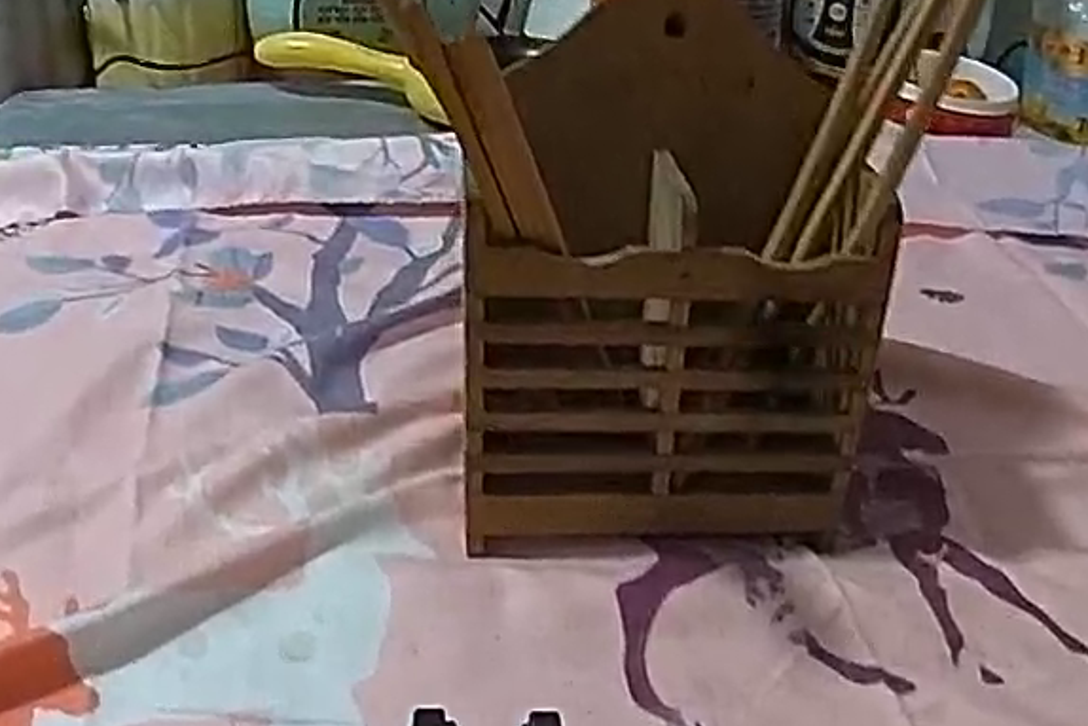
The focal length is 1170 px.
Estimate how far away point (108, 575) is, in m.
0.398
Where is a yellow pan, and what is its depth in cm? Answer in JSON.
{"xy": [296, 50], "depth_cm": 91.8}
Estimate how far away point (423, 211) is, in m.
0.687
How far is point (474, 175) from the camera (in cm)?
34.4
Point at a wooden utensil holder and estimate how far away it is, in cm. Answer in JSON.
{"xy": [645, 391], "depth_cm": 40.2}
